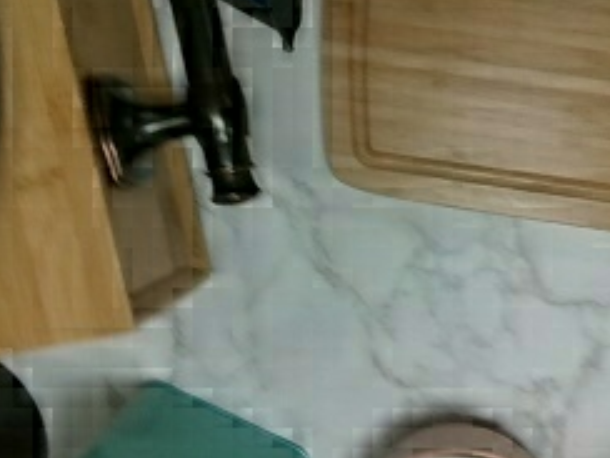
Would the point at (63, 369) be more than 24 cm from the camera in this shot? Yes.
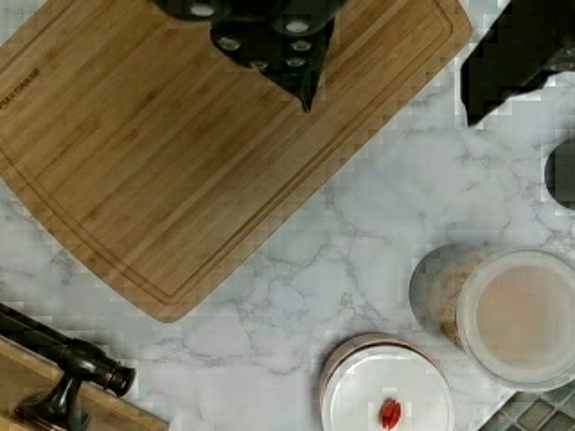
Would the point at (209, 146) be more than 100 cm from the camera in this shot? No.
